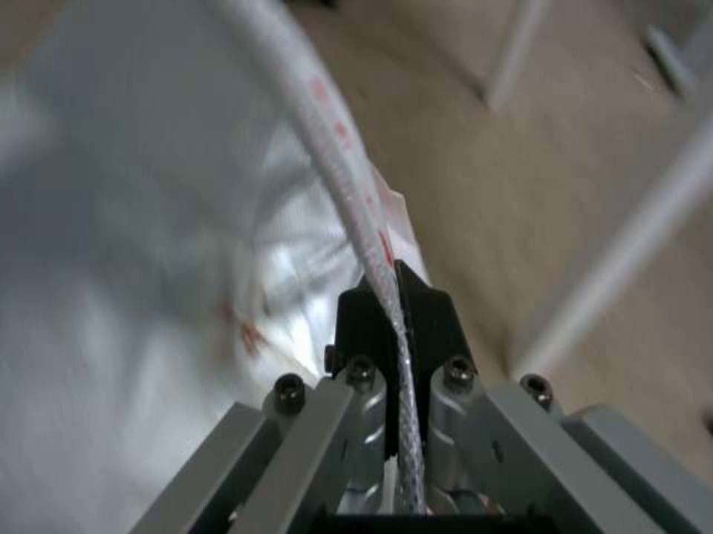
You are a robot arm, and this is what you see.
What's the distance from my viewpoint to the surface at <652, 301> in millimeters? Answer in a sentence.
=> In this image, the depth of the surface at <652, 301> is roughly 582 mm.
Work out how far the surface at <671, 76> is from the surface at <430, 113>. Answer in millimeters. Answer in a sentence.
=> A string stretched from the surface at <671, 76> to the surface at <430, 113> would measure 884 mm.
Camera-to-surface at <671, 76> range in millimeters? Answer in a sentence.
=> Relative to the camera, the surface at <671, 76> sits at a depth of 1063 mm.
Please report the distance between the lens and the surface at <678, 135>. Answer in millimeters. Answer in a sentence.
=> The camera's distance to the surface at <678, 135> comes out to 289 mm.
